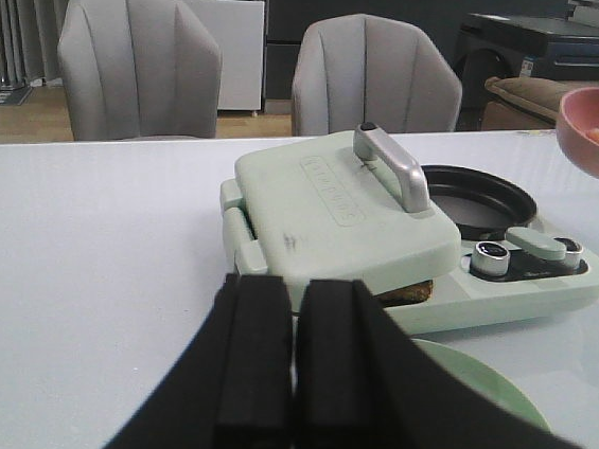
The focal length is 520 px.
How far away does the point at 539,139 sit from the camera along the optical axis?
1.064m

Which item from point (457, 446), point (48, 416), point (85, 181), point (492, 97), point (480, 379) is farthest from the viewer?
point (492, 97)

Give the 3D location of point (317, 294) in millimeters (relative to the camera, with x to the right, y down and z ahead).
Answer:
(4, 15, 110)

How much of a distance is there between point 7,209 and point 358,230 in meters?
0.470

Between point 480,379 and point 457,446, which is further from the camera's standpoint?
point 480,379

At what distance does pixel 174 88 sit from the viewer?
1.699m

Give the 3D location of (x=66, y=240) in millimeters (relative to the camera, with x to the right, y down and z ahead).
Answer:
(-270, 18, 609)

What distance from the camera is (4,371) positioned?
1.428ft

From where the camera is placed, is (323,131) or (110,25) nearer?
(323,131)

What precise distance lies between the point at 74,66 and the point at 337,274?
134.7 centimetres

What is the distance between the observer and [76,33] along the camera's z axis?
1489 mm

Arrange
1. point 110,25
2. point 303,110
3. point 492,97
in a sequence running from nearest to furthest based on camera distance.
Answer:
point 303,110
point 110,25
point 492,97

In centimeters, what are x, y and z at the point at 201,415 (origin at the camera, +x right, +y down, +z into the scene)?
(-1.3, 2.5, 7.0)

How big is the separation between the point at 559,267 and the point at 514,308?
0.072 m

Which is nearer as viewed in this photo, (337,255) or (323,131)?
(337,255)

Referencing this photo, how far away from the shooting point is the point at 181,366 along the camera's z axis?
8.1 centimetres

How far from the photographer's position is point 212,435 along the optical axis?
67 millimetres

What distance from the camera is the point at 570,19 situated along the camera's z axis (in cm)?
269.7

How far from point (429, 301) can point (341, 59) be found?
1.093 metres

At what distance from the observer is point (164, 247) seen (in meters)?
0.610

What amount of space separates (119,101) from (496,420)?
1.742 metres

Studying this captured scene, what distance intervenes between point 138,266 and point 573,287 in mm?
439

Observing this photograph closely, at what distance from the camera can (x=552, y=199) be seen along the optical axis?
80.6cm
